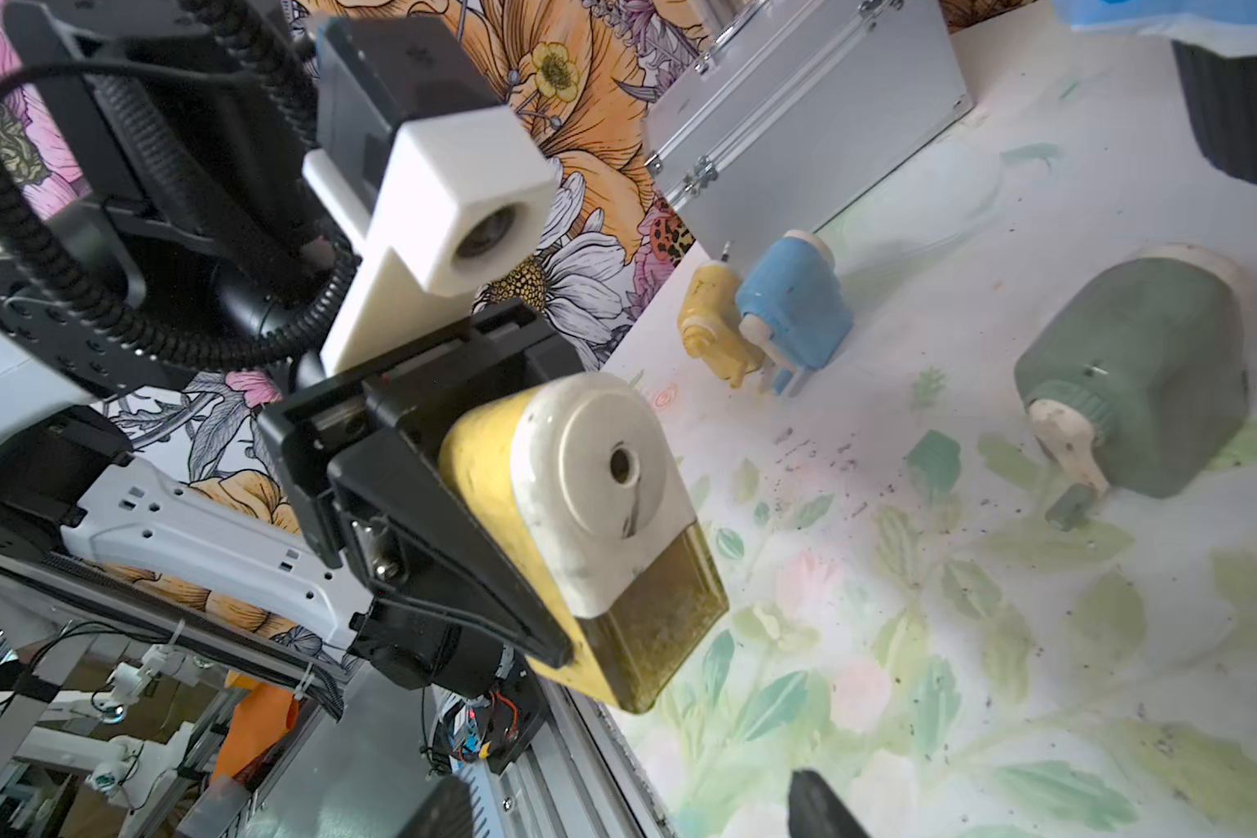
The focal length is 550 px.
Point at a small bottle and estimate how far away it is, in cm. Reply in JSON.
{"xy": [1132, 381], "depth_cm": 21.5}
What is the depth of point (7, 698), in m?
0.583
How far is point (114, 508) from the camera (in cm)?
37.2
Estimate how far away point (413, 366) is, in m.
0.170
